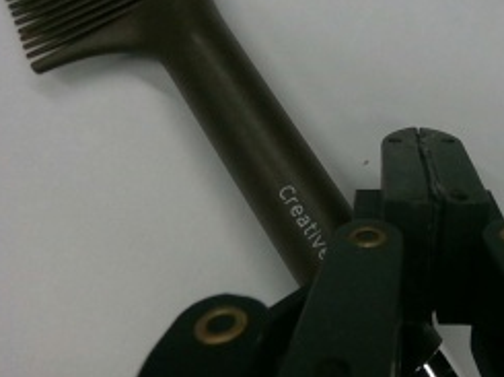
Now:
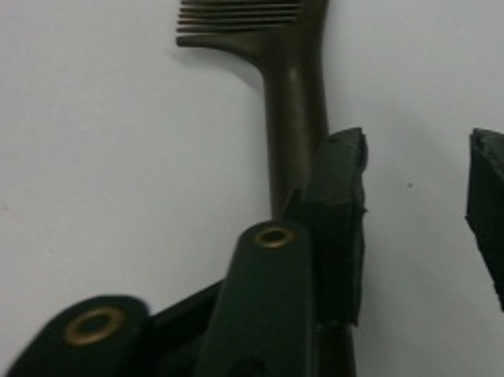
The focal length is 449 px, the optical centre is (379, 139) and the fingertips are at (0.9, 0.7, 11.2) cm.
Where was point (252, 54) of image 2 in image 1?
[132, 43]
